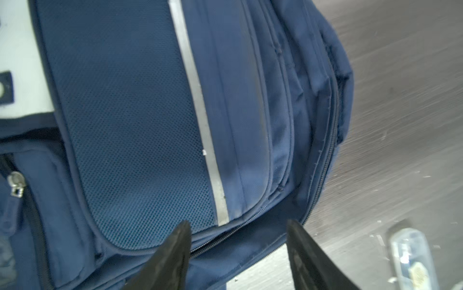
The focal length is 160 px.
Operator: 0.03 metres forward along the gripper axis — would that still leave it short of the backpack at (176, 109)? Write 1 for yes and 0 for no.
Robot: 1
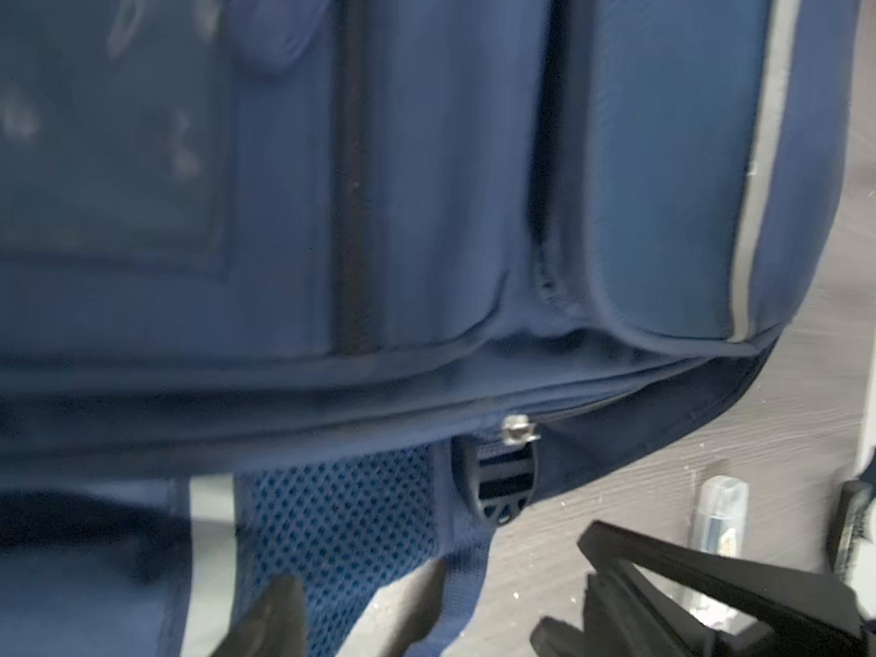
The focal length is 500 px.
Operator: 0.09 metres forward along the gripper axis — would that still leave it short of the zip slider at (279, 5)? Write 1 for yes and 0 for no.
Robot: 0
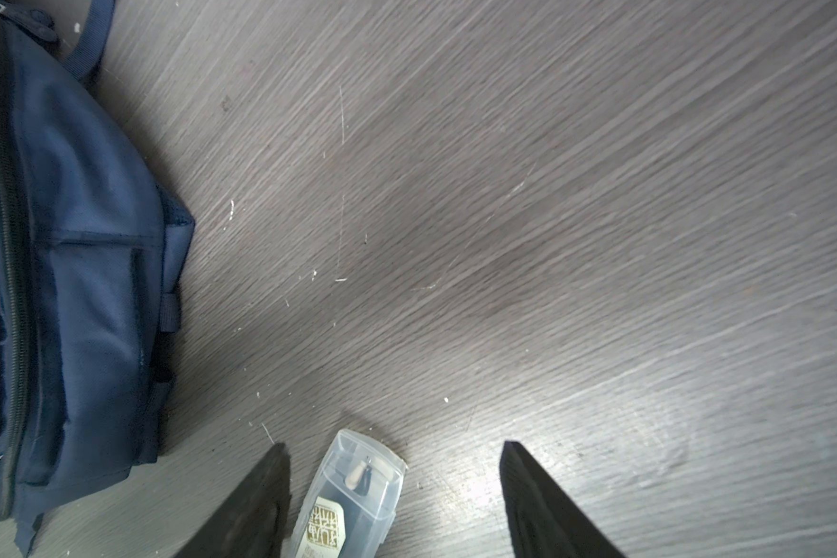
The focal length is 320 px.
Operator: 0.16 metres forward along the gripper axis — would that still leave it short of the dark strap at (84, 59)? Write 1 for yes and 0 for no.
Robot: 1
